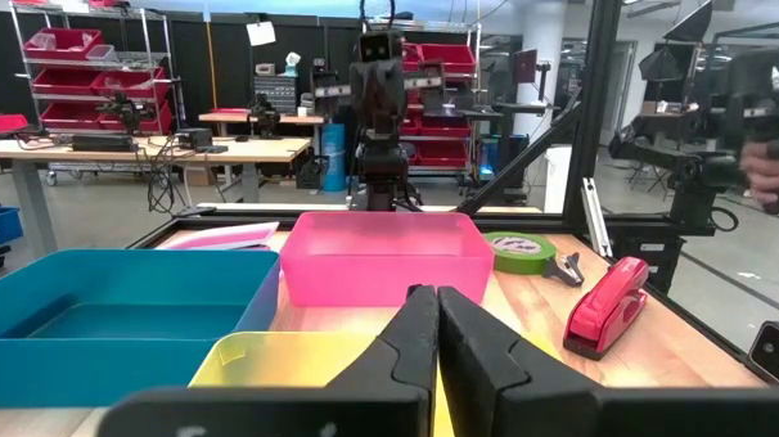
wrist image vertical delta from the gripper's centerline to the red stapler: 156 mm down
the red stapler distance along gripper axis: 270 mm
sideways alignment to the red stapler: 196 mm right
